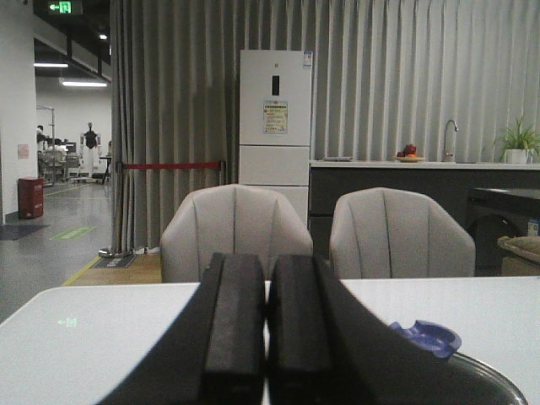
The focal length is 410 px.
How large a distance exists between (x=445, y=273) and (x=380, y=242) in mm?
226

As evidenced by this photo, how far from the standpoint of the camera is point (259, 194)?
1464mm

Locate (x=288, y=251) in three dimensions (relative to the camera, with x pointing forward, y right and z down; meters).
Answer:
(1.345, 0.060, 0.222)

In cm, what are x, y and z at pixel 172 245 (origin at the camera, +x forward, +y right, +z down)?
(128.8, -30.5, 19.1)

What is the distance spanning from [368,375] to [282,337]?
0.070ft

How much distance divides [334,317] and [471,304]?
878 millimetres

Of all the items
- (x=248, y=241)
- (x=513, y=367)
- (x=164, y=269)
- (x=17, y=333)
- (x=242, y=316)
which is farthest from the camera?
(x=248, y=241)

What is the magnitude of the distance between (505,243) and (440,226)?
62.8 cm

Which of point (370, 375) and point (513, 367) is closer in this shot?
point (370, 375)

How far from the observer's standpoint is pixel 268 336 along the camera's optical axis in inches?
3.63

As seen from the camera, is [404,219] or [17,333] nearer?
[17,333]

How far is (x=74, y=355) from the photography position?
594mm

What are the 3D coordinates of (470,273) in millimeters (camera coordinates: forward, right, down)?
(1332, 638, 288)

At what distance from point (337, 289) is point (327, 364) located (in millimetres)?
19

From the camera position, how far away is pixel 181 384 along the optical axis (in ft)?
0.21

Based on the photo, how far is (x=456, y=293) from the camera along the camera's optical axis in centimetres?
90.3

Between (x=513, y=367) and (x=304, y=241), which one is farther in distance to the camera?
(x=304, y=241)

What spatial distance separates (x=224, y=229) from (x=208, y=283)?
52.60 inches

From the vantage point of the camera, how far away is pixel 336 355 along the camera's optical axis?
0.255 feet

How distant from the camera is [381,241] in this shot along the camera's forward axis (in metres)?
1.44

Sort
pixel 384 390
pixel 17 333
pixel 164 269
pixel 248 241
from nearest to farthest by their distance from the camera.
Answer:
pixel 384 390, pixel 17 333, pixel 164 269, pixel 248 241

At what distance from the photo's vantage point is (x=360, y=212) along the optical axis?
1.44 meters

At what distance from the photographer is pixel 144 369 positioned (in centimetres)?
6.8
